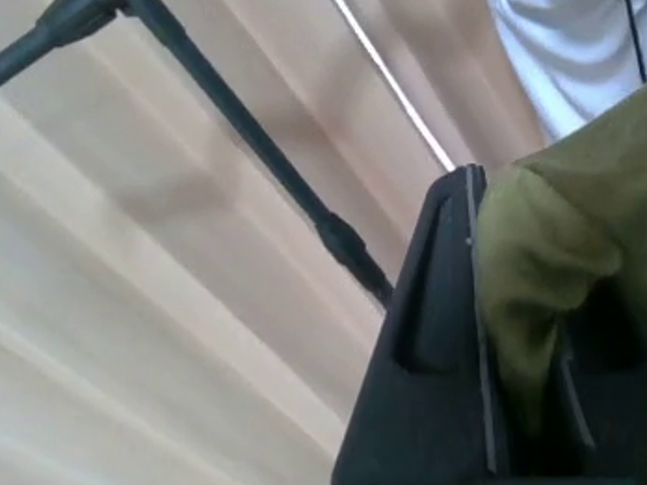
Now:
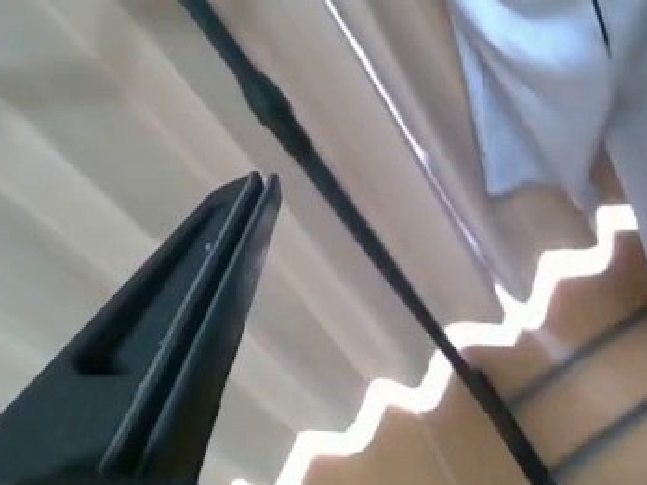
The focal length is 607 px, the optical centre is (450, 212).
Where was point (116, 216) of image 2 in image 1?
[223, 306]
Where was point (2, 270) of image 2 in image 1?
[128, 351]
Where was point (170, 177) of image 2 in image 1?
[270, 272]
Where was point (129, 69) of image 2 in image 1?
[234, 182]
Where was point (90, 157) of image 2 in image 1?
[201, 256]
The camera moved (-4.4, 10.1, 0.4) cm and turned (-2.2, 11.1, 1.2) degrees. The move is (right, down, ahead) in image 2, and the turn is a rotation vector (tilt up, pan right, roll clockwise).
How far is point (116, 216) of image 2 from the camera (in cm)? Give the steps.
Match in image 1: (223, 306)
Lens distortion: small
Without the rotation = (223, 306) rotated by (2.2, -11.1, -1.2) degrees = (80, 297)
Shift in y = 297 - 216 = 81 px
Pixels from centre = 297 - 212 = 85 px
Depth = (focal length × move down - pixels from centre × move ahead) / shift = (607 × 10.1 - 85 × 0.4) / 81 = (6130.7 - 34) / 81 = 6096.7 / 81 = 75.3 cm
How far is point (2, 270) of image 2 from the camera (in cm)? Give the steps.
Match in image 1: (128, 351)
Lens distortion: too large to triangulate
Depth ≈ 72.4 cm
